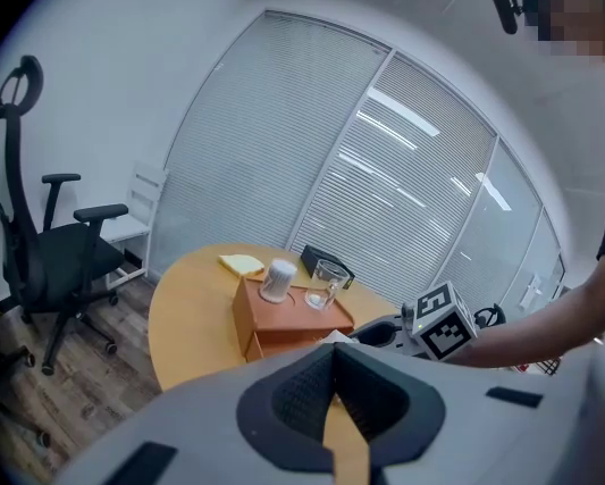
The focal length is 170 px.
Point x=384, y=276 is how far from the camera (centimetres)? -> 108.6 cm
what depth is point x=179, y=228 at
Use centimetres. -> 115.1 cm
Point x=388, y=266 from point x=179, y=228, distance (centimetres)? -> 151.3 cm
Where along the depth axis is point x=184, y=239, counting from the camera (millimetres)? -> 1161 mm
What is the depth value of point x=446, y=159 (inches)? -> 35.2 in
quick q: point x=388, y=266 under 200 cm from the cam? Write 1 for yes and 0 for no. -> 1
